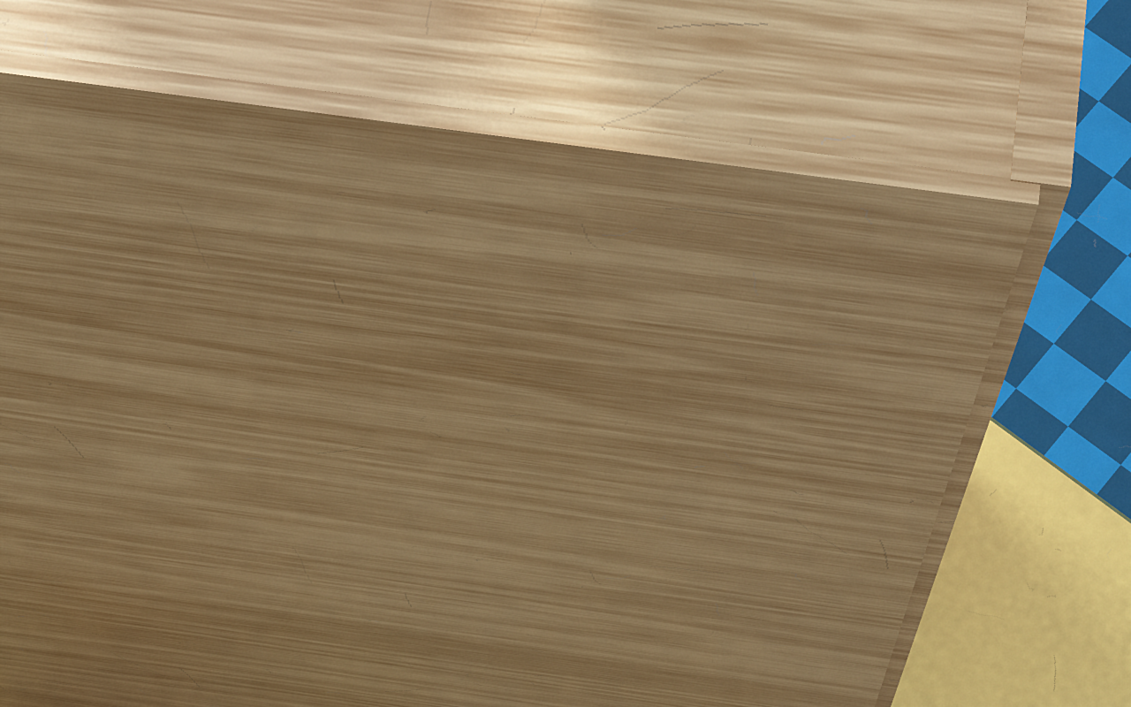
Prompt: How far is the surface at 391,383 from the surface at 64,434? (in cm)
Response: About 9.3 centimetres.

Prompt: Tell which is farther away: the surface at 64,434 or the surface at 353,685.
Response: The surface at 353,685.

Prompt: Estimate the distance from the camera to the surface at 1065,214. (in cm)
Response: About 167.2 centimetres.

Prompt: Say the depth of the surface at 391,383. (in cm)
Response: About 51.4 centimetres.

